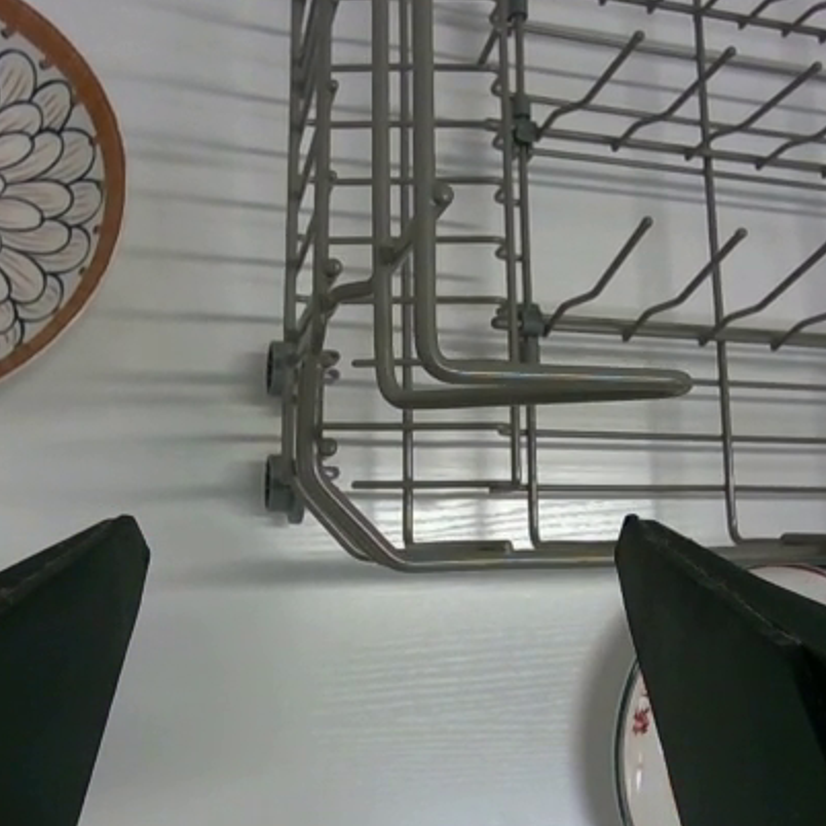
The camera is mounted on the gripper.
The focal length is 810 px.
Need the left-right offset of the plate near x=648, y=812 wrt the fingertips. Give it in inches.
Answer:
right by 4.9in
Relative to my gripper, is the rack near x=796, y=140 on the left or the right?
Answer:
right
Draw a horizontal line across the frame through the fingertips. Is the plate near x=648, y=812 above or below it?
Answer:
below
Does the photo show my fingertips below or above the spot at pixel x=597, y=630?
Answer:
above
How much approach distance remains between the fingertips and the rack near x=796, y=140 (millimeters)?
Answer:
347mm
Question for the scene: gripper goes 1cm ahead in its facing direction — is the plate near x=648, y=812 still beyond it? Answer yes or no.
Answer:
yes
